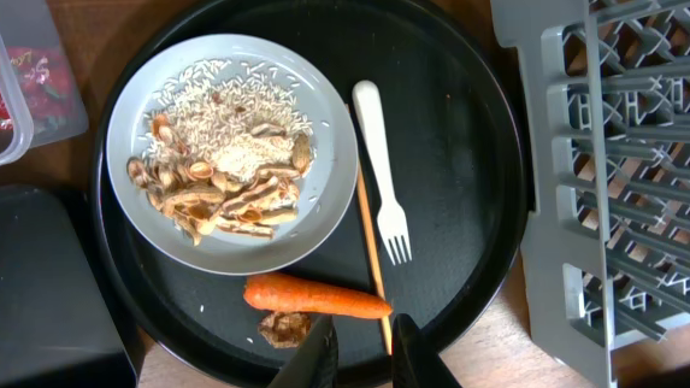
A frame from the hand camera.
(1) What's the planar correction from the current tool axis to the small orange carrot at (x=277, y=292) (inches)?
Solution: 2.9 inches left, 5.5 inches down
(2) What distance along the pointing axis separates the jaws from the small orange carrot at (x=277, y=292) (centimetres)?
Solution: 18.2 centimetres
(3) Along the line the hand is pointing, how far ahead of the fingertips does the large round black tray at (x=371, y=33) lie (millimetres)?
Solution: 274 millimetres
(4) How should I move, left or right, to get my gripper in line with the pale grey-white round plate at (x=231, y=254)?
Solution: Left
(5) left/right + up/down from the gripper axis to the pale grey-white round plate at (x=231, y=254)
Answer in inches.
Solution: 4.5 inches left, 4.5 inches down
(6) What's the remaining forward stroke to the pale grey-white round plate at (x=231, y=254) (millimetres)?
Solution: 200 millimetres
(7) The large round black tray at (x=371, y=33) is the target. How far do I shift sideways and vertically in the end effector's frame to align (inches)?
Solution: 0.1 inches right, 2.0 inches up
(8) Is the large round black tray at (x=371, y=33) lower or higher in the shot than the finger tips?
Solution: Higher
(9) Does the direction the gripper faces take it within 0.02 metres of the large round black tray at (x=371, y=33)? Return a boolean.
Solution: False
